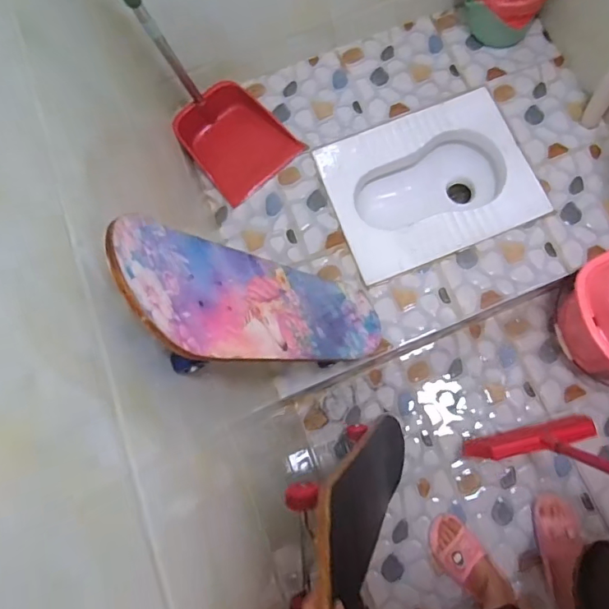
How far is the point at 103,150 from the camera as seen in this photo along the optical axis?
0.81 metres

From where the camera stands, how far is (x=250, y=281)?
0.83 meters

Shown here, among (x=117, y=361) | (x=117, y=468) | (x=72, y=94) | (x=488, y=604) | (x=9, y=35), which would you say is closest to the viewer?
(x=117, y=468)

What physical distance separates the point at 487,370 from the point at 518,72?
848mm

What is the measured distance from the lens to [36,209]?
0.56m

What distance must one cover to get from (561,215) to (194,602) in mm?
1166

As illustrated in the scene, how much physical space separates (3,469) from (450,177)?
4.419 feet

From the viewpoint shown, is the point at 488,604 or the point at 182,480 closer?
the point at 182,480

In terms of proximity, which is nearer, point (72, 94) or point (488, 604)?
point (72, 94)

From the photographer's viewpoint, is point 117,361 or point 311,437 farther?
point 311,437

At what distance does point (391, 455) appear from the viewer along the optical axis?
1.20 meters

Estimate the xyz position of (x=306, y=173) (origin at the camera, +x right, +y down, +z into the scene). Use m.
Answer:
(0.014, -0.357, 1.349)

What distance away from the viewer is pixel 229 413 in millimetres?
902

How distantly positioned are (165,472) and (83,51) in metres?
0.73

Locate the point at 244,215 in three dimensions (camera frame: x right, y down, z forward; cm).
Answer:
(-14.7, -24.2, 137.2)

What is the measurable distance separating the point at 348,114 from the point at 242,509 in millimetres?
1064

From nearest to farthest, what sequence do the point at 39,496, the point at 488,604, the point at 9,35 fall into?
the point at 39,496
the point at 9,35
the point at 488,604

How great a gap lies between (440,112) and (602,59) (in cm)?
44.0

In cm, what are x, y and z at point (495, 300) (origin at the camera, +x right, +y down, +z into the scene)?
(50.0, -1.2, 122.9)

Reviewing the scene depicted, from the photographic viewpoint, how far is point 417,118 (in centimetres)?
133.9

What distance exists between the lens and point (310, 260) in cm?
130.8

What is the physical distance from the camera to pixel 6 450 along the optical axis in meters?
0.40

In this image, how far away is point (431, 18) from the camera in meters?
1.40
